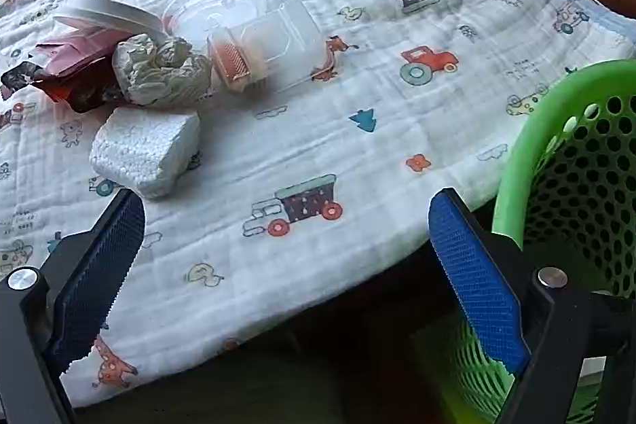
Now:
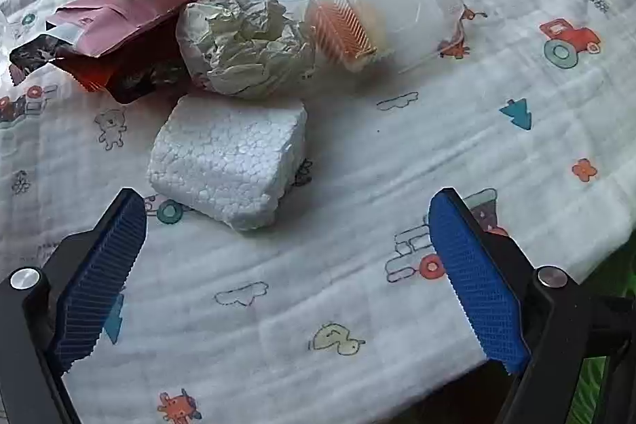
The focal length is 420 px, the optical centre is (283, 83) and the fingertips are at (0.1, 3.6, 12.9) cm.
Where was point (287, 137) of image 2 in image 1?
[177, 132]
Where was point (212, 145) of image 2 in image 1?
[130, 137]
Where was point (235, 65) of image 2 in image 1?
[145, 83]
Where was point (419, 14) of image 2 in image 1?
[288, 46]
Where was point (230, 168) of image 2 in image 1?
[139, 152]
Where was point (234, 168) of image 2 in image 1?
[141, 152]
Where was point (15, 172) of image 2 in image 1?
[0, 164]
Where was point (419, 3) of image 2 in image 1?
[289, 38]
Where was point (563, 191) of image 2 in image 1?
[395, 178]
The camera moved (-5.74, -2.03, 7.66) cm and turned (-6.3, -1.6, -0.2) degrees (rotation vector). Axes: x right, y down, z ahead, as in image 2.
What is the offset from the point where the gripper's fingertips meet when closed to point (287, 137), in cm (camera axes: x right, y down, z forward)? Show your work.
Match in image 1: (177, 132)
Lens distortion: small
With the camera's turn undone = (177, 132) rotated by (6.3, 1.6, 0.2) degrees = (190, 85)
Shift in x = 190 − 287 = -97 px
Pixels from centre = 190 − 283 = -93 px
Depth = (focal length × move right − pixels from centre × move ahead) / shift = (420 × (-5.74) − (-93) × 7.66) / (-97) = (-2410.8 − (-712.38)) / (-97) = -1698.42 / (-97) = 17.5 cm
Right of the camera = (x − centre x) × depth / focal length = (287 − 283) × 17.5 / 420 = 0.2 cm
Down from the camera = (y − centre y) × depth / focal length = (137 − 83) × 17.5 / 420 = 2.2 cm
From the fingertips = (right, down, depth) − fingertips = (0.2, 2.2, 17.5) − (0.1, 3.6, 12.9) = (0.1, -1.4, 4.6) cm
Between the fingers? no
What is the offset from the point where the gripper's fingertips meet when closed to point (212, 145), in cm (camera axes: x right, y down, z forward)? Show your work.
Match in image 1: (130, 137)
Lens distortion: too large to triangulate
Depth by eye ≈ 17.3 cm
Right of the camera = (x − centre x) × depth / focal length = (212 − 283) × 17.3 / 420 = -2.9 cm
Down from the camera = (y − centre y) × depth / focal length = (145 − 83) × 17.3 / 420 = 2.6 cm
From the fingertips = (right, down, depth) − fingertips = (-2.9, 2.6, 17.3) − (0.1, 3.6, 12.9) = (-3.0, -1.0, 4.4) cm
Between the fingers? no
